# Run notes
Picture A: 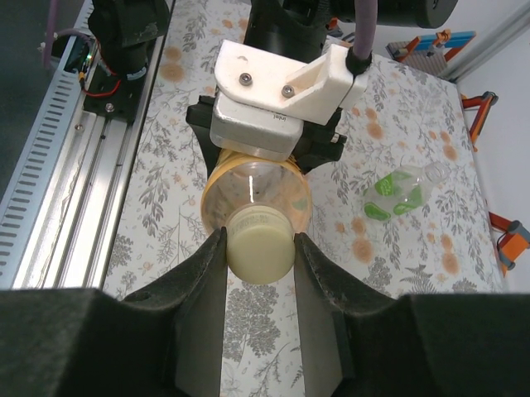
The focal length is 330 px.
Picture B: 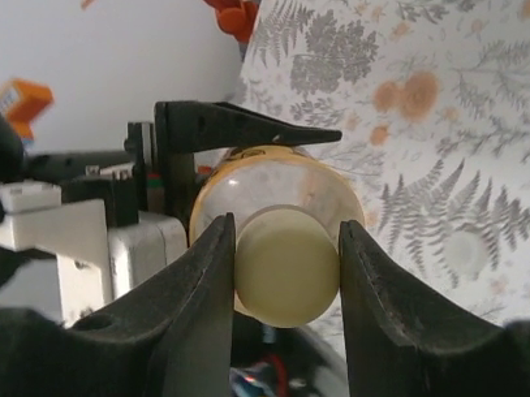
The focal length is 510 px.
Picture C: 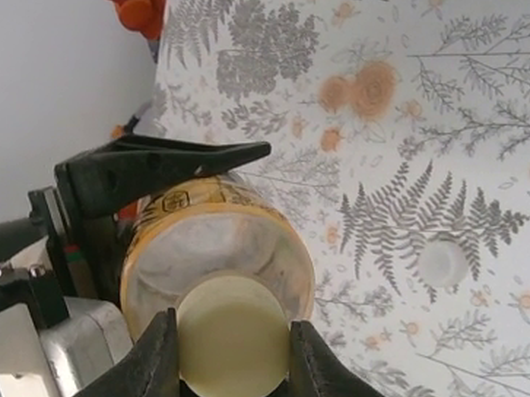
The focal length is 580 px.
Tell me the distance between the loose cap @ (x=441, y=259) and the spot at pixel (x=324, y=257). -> approximately 116 mm
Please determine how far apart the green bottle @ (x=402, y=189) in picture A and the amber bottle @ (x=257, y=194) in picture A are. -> approximately 379 mm
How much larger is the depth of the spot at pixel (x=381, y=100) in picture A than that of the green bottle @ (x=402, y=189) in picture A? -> approximately 227 mm
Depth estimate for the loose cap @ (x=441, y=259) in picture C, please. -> approximately 406 mm
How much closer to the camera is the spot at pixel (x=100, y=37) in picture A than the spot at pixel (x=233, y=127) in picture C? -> 193 mm
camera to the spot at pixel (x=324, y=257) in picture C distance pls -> approximately 496 mm
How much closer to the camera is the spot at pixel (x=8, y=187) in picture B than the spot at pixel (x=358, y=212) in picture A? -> 421 mm
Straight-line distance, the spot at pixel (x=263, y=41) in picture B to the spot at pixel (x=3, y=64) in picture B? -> approximately 345 mm
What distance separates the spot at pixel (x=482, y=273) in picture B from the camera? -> approximately 374 mm
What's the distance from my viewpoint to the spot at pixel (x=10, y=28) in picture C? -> approximately 694 mm
